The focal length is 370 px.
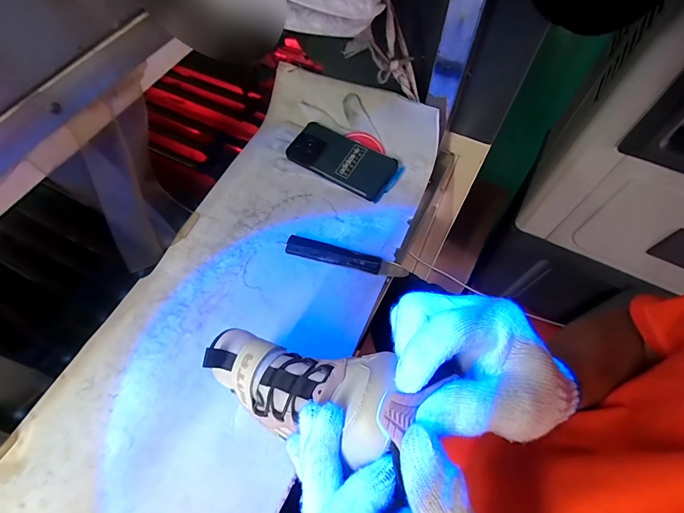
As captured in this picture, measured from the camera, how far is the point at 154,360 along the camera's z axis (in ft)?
1.451

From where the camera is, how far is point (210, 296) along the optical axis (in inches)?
18.95

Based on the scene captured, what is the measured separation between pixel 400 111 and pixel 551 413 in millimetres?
441

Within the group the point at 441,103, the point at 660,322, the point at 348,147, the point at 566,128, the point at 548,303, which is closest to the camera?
the point at 660,322

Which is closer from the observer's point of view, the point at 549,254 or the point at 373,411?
the point at 373,411

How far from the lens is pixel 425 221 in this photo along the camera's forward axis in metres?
0.791

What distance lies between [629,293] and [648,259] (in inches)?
5.81

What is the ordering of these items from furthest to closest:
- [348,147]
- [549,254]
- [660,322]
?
[549,254] → [348,147] → [660,322]

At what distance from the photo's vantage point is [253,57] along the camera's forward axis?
2.318 feet

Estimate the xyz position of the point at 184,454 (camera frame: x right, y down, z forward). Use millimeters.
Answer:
(-172, 216, 400)

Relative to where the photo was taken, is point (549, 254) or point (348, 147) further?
point (549, 254)

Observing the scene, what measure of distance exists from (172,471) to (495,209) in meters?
1.131

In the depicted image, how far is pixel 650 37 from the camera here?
1.633ft

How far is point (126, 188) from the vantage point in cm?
42.0

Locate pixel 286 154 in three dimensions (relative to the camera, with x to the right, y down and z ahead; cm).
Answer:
(-8.7, -15.9, 57.4)

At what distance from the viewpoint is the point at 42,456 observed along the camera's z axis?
1.308 feet

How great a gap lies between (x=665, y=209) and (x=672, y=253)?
0.403ft

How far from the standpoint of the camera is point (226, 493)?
38.2 centimetres

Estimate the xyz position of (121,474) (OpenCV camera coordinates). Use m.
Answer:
(-0.233, 0.231, 0.387)

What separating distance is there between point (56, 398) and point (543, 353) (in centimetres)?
50.7

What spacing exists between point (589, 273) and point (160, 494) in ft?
2.952

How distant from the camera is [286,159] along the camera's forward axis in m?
0.579

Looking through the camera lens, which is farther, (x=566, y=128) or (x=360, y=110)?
(x=566, y=128)
